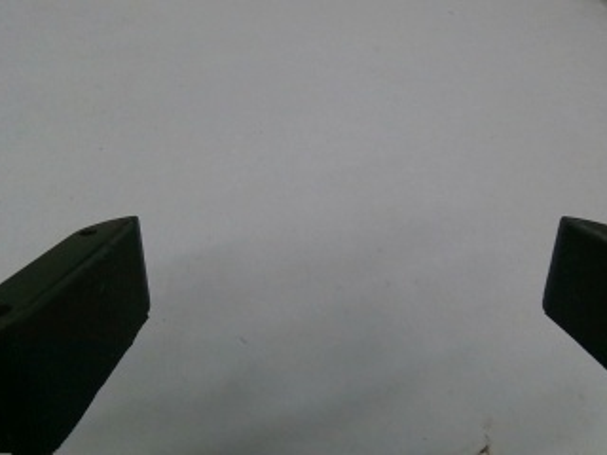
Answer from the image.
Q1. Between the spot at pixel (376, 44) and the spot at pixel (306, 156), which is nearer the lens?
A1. The spot at pixel (306, 156) is nearer.

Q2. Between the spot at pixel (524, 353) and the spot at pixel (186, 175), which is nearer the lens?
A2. The spot at pixel (524, 353) is nearer.

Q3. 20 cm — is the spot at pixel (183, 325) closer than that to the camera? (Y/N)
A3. Y

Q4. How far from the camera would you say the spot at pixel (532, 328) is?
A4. 14.0 cm or so.

